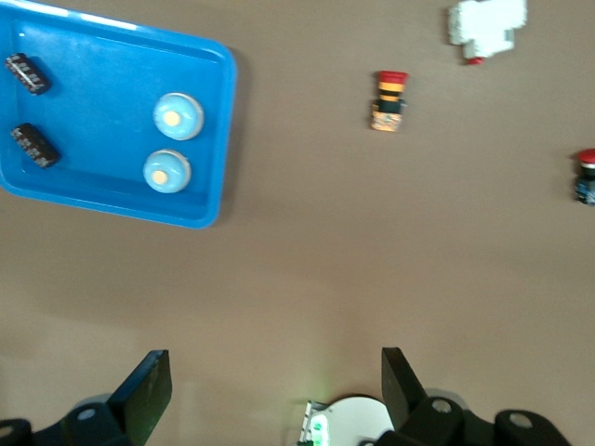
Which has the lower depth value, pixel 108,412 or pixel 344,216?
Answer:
Of pixel 108,412 and pixel 344,216, nearest the camera position is pixel 108,412.
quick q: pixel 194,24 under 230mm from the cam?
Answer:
no
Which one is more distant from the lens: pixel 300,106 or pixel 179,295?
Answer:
Between pixel 300,106 and pixel 179,295, the more distant from the lens is pixel 179,295.
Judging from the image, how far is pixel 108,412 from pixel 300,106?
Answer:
Measured point to point, pixel 108,412 and pixel 300,106 are 468mm apart.
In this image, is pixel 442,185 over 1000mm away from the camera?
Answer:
no
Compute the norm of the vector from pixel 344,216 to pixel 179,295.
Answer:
The vector from pixel 344,216 to pixel 179,295 has a length of 318mm.
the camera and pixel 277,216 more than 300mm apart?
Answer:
yes
